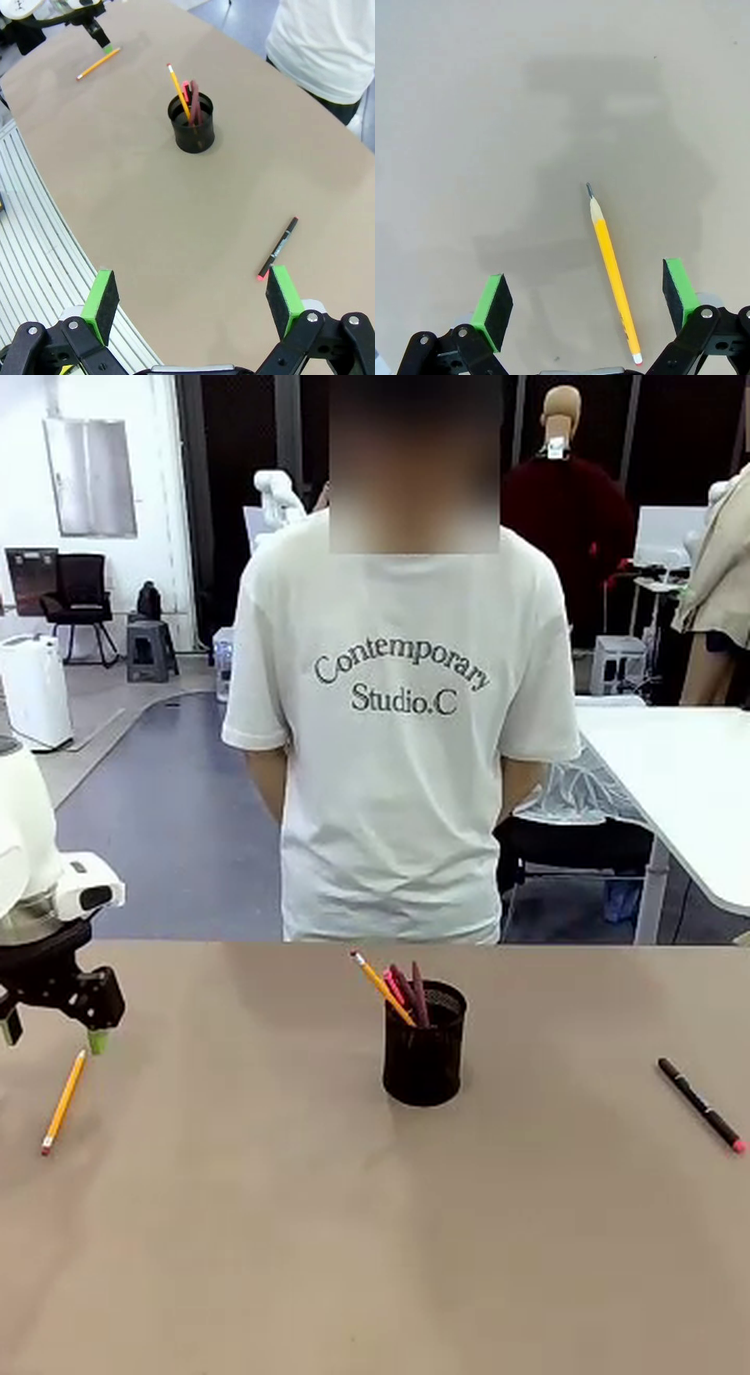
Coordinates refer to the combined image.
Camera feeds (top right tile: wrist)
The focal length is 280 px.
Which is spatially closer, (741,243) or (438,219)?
(741,243)

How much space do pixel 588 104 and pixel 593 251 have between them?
95mm

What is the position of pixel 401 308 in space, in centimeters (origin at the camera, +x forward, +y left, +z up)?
(22.6, 15.6, -11.4)

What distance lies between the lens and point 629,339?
0.632ft

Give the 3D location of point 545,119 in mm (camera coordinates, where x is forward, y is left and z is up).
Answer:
(170, 11, 42)

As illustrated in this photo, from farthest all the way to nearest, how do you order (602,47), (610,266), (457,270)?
(457,270) → (610,266) → (602,47)

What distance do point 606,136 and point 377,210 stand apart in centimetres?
19.2

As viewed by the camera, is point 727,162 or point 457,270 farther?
point 457,270

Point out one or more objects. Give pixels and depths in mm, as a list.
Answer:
- loose pencil (610, 266): 179 mm

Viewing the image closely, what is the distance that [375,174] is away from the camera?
0.20 metres

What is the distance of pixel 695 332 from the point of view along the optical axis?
0.08 meters

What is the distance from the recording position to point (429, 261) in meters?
0.21

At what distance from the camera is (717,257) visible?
0.17m

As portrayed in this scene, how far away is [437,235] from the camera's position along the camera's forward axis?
0.20m

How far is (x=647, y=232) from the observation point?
0.582 ft

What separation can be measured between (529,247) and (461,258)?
0.06 meters

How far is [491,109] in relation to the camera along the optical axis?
0.17m
